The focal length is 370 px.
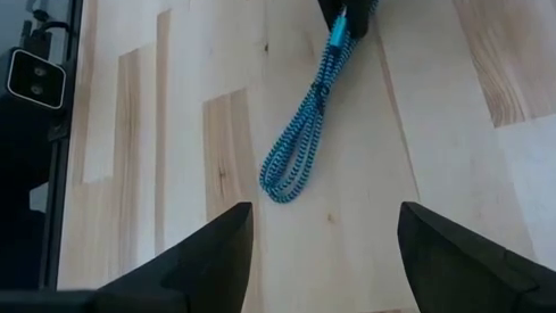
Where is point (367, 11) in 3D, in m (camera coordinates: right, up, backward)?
(0.054, 0.086, -0.216)

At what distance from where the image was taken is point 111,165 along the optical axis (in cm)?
29.6

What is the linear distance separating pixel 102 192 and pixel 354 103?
0.21 m

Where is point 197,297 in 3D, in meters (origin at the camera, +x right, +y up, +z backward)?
(-0.014, -0.025, -0.065)

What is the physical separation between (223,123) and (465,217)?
0.16 metres

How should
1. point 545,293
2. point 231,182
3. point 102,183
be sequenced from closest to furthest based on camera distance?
point 545,293 < point 231,182 < point 102,183

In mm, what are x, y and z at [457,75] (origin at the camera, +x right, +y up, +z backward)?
(99, 44, -198)

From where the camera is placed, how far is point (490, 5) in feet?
0.66

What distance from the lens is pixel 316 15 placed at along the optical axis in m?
0.25

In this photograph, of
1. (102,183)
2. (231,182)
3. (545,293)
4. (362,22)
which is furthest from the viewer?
(102,183)

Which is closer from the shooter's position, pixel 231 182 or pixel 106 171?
pixel 231 182

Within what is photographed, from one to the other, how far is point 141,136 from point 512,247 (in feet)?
0.84

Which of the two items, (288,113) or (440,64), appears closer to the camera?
(440,64)

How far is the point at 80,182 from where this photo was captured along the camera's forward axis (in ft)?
1.01

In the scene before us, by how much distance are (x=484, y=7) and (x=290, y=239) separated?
172mm

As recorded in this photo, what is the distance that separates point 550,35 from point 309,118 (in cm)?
13.4

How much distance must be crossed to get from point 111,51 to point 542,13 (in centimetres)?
32.7

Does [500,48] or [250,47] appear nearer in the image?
[500,48]

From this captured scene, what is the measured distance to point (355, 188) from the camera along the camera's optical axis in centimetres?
20.6

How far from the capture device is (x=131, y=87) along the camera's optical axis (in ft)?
1.02

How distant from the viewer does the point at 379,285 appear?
18.7cm

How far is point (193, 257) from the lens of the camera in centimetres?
7.2

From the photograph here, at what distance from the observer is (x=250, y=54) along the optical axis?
0.870ft
